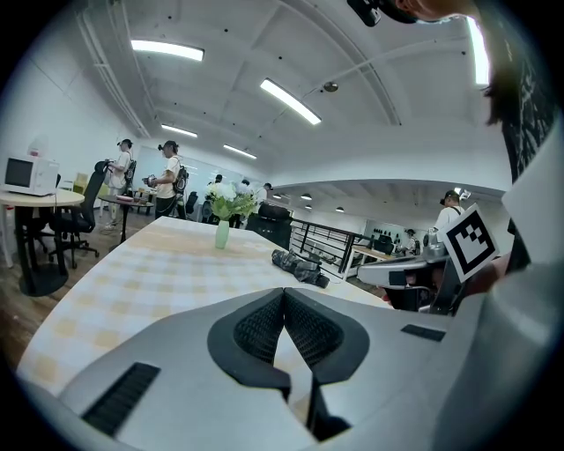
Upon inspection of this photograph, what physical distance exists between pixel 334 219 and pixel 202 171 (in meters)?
6.459

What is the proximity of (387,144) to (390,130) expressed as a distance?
380 mm

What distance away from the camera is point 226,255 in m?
0.527

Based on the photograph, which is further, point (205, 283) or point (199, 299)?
point (205, 283)

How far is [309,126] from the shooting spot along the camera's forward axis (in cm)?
368.6

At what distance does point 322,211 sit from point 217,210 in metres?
6.272

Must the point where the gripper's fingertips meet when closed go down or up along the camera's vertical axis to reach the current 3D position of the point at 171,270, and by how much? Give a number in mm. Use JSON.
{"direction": "down", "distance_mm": 70}

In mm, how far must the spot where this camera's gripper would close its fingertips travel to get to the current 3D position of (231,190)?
490

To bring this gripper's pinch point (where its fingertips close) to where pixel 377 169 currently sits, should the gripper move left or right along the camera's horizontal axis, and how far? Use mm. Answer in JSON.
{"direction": "right", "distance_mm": 2309}

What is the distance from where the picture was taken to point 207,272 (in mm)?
349

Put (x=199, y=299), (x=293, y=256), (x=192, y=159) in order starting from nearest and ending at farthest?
1. (x=199, y=299)
2. (x=293, y=256)
3. (x=192, y=159)

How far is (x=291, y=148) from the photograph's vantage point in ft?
17.675

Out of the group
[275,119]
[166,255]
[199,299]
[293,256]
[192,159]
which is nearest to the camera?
[199,299]

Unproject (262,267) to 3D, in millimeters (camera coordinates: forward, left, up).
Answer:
(506, 77, -166)

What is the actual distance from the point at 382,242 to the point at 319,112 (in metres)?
3.870

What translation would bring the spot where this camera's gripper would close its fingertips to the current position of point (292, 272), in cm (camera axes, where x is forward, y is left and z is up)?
(39.6, -3.3, -13.4)

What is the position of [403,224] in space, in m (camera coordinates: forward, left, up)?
(4.128, -4.718, 0.042)

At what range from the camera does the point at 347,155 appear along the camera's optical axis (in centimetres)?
336.2

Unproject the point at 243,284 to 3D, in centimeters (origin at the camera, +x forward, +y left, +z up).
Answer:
(35.1, 10.8, -16.7)

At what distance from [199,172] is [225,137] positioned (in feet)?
6.606

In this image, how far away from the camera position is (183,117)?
148.26 inches

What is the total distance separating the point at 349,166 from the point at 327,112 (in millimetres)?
1606

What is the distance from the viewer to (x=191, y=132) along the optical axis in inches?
144.85

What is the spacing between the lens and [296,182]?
5.235 metres

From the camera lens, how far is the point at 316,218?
6.481m

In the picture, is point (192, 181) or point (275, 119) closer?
point (275, 119)

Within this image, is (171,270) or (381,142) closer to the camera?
(171,270)
